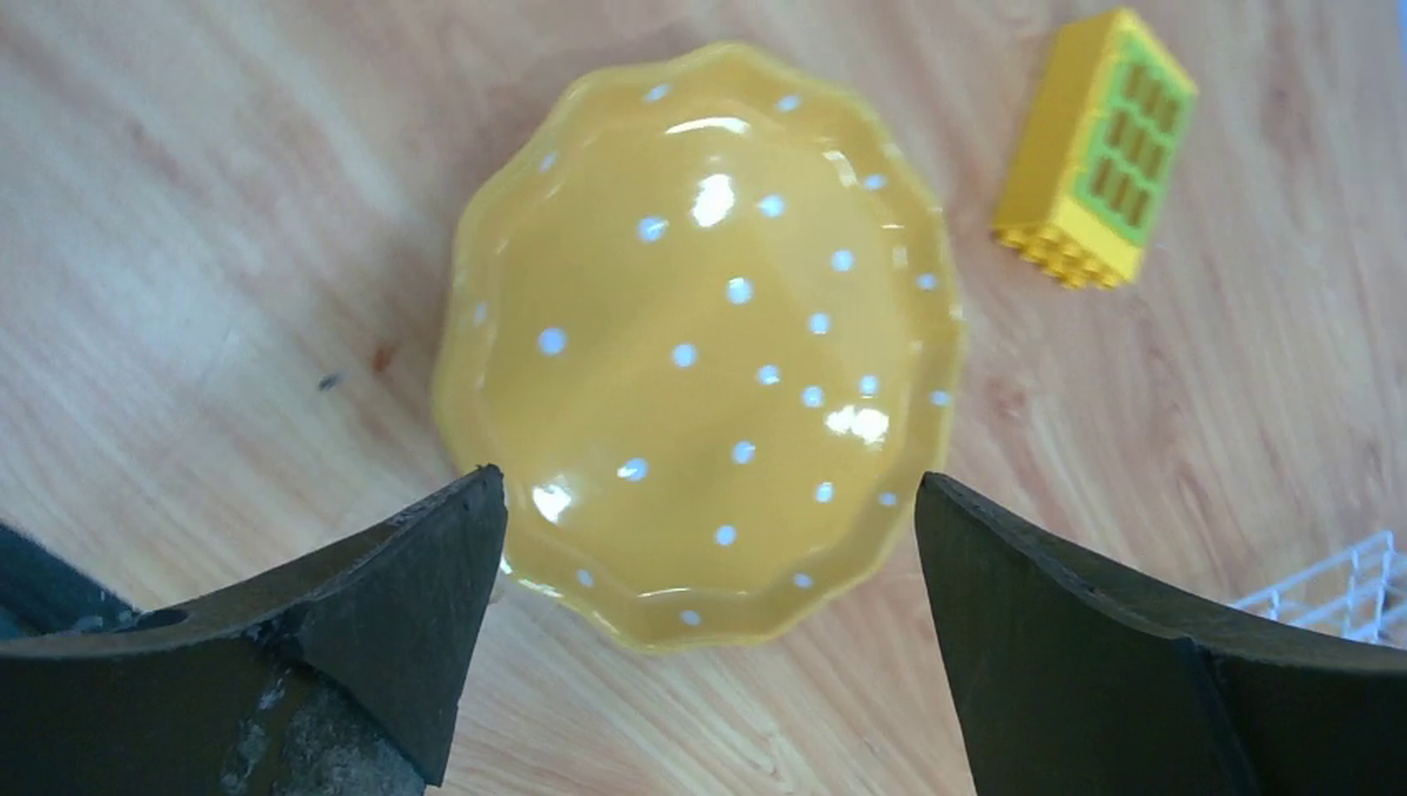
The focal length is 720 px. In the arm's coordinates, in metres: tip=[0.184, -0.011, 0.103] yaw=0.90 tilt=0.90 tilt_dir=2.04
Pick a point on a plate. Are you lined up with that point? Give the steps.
Plate: pixel (701, 352)
Going straight down, the gripper lands at: (578, 435)
Offset right in the image ≈ 0.042 m
Offset up in the image ≈ 0.026 m
Image right, in the arm's axes = (cos(yaw), sin(yaw)) = (cos(0.90), sin(0.90)) = (0.622, 0.783)
Image up, in the arm's axes = (-sin(yaw), cos(yaw)) = (-0.783, 0.622)
Move = offset right * image right + offset up * image up = 0.042 * (0.622, 0.783) + 0.026 * (-0.783, 0.622) = (0.006, 0.049) m
New position = tip + move = (0.184, -0.011) + (0.006, 0.049) = (0.190, 0.038) m
Distance to move = sqrt(0.006^2 + 0.049^2) = 0.049 m
Lined up (within 0.02 m)? 0.049 >= 0.02, so no
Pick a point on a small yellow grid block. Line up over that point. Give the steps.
Small yellow grid block: pixel (1105, 125)
Going straight down, the gripper lands at: (578, 435)
Offset right in the image ≈ 0.215 m
Offset up in the image ≈ 0.121 m
Image right, in the arm's axes = (cos(yaw), sin(yaw)) = (cos(0.90), sin(0.90)) = (0.622, 0.783)
Image up, in the arm's axes = (-sin(yaw), cos(yaw)) = (-0.783, 0.622)
Move = offset right * image right + offset up * image up = 0.215 * (0.622, 0.783) + 0.121 * (-0.783, 0.622) = (0.039, 0.244) m
New position = tip + move = (0.184, -0.011) + (0.039, 0.244) = (0.223, 0.233) m
Distance to move = sqrt(0.039^2 + 0.244^2) = 0.247 m
Lined up to begin with (within 0.02 m)? 0.247 >= 0.02, so no
